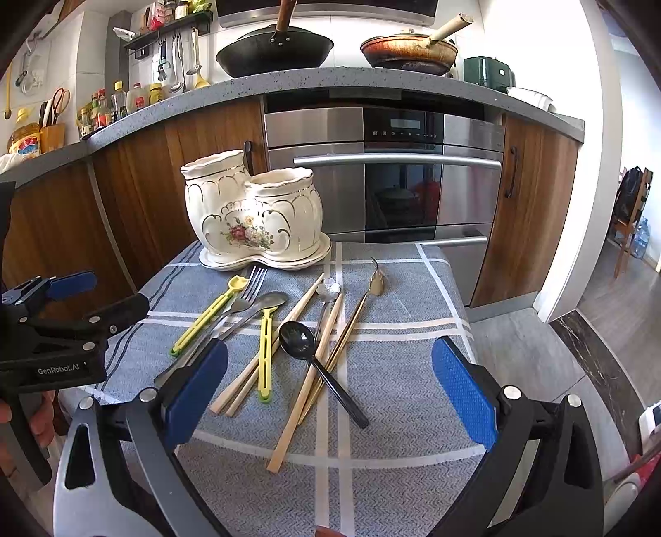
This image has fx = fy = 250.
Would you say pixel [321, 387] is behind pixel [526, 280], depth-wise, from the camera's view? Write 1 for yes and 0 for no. 0
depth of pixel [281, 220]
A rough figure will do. 27 cm
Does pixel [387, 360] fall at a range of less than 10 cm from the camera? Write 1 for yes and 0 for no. 0
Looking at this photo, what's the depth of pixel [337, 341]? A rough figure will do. 23 cm
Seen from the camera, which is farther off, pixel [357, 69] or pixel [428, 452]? pixel [357, 69]
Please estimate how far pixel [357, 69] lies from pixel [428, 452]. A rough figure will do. 56 cm
